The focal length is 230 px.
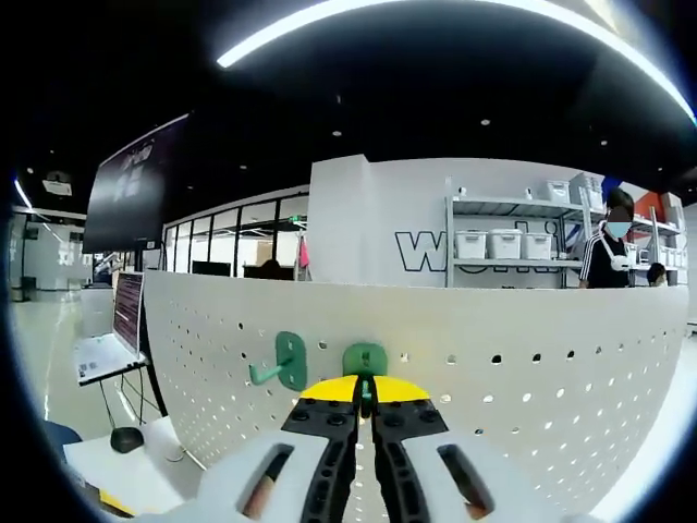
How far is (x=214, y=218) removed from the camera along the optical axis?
4293 mm

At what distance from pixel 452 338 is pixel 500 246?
199.2cm

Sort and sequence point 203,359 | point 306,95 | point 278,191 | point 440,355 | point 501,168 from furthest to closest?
point 278,191 > point 501,168 > point 306,95 > point 203,359 > point 440,355

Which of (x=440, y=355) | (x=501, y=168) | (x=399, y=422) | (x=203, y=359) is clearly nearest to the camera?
(x=399, y=422)

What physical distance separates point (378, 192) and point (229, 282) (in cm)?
275.4

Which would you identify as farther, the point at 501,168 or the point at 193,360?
the point at 501,168

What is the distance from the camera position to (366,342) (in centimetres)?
12.8

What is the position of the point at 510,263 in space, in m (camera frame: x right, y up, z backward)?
(1.282, 0.043, -1.698)

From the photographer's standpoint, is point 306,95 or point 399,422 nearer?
point 399,422

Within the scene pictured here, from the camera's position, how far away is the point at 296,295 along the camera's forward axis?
0.14 m

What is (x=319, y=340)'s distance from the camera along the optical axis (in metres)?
0.14

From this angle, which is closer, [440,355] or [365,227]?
[440,355]

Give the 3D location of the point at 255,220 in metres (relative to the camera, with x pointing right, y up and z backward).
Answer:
(-1.990, 0.890, -3.935)

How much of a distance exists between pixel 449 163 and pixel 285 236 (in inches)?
109.35

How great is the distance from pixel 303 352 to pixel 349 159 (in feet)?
9.70

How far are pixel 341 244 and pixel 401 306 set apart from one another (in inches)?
102.15

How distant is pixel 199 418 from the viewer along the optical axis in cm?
20.2

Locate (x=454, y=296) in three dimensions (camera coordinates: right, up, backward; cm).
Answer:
(4.8, -1.5, -11.3)

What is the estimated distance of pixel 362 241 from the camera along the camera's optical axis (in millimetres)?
2637

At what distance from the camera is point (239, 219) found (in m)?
4.02

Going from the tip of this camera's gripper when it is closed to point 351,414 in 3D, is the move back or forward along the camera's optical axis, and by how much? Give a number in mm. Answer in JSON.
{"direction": "back", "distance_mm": 58}

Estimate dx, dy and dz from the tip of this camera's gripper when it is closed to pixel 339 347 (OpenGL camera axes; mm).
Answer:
(-25, 8, -6)

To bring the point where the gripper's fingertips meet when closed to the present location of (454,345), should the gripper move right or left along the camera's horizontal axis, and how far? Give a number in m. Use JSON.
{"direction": "right", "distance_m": 0.039}

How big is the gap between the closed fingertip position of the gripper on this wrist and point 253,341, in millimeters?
100

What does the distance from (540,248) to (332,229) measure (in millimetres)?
2263

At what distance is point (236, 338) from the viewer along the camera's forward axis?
165 millimetres

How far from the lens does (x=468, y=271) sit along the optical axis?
2348 mm
